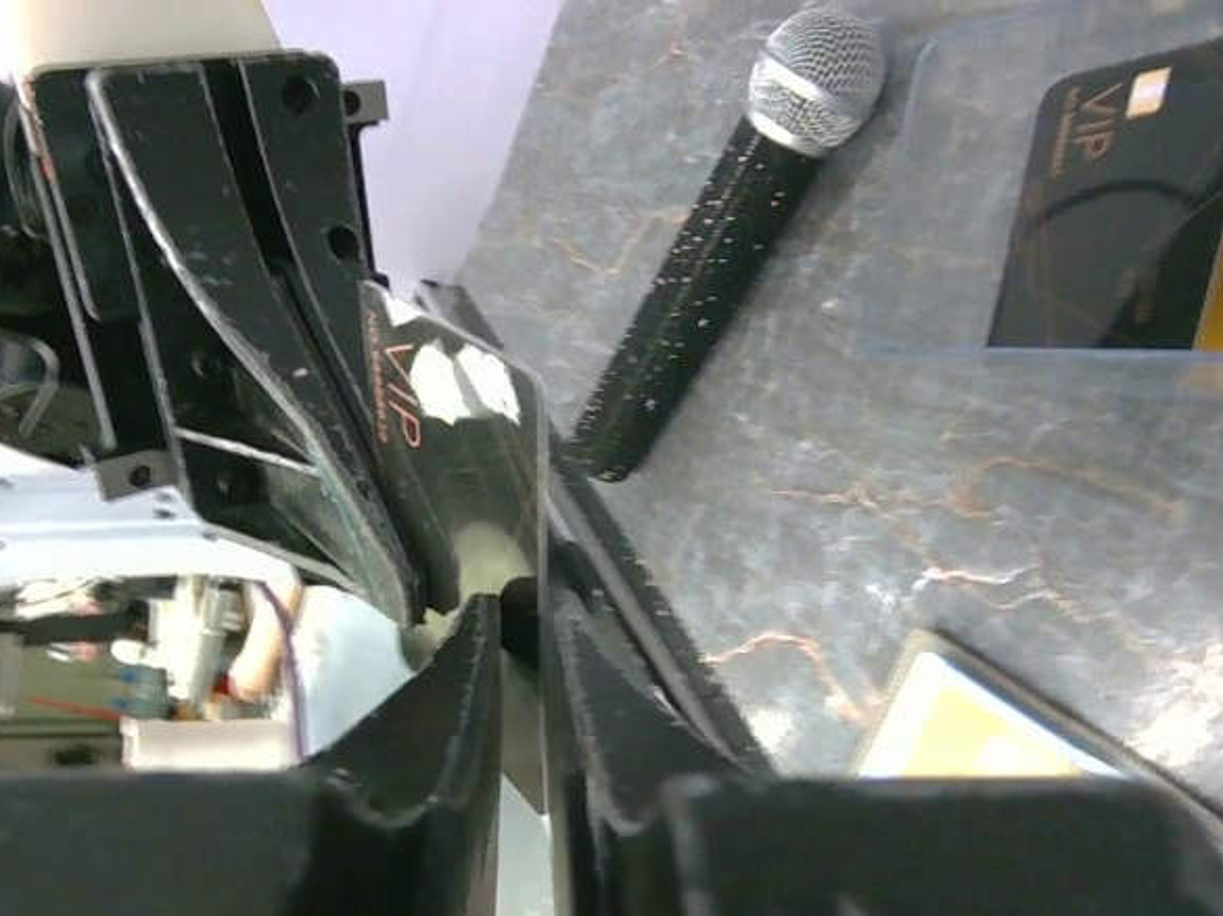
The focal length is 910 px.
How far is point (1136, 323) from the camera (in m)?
0.264
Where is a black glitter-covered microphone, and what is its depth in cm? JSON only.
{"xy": [822, 63], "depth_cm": 33.6}
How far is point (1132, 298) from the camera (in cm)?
26.5
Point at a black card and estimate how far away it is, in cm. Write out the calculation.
Location: (1144, 124)
Opposite edges: (1085, 348), (1162, 55)
Size in pixels = sqrt((1162 - 1085)^2 + (348 - 55)^2) = 303 px
True size ≈ 8.7 cm
Depth = focal length * true size / size in pixels = 910 * 8.7 / 303 = 26.1 cm
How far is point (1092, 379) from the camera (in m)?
0.276
